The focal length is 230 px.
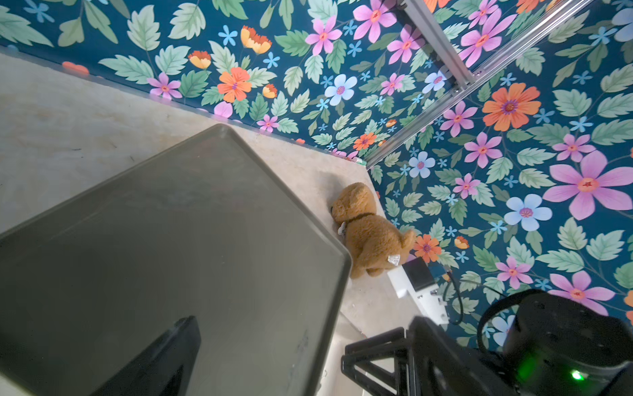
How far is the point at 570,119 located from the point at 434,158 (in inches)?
12.08

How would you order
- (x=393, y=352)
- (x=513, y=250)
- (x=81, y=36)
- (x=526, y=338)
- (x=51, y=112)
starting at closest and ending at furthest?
(x=526, y=338) < (x=393, y=352) < (x=51, y=112) < (x=81, y=36) < (x=513, y=250)

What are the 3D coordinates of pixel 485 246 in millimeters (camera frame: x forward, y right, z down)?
(671, 489, 132)

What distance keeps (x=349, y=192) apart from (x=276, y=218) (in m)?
0.40

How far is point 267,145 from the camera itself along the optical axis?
589 mm

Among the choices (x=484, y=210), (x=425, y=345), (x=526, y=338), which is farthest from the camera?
(x=484, y=210)

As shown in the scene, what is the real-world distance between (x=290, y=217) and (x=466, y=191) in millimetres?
681

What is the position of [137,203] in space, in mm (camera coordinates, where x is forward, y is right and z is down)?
(150, -123, 3)

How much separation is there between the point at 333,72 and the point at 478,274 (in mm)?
672

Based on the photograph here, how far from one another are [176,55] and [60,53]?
17.3cm

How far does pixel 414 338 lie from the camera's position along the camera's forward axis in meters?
0.10

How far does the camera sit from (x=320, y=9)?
434 millimetres

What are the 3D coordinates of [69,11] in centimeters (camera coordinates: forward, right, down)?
(32.5, -37.0, -26.2)

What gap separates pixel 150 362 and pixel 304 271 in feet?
0.53

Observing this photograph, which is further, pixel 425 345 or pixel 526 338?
pixel 526 338

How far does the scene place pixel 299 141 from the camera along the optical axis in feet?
2.36

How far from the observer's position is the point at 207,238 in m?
0.17

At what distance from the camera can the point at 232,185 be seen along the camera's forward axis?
0.21m

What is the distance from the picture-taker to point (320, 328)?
0.20m

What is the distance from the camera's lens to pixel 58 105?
32.7cm

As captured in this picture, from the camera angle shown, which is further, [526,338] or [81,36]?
[81,36]

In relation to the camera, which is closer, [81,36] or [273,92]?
[81,36]

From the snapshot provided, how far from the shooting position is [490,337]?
2.141 feet
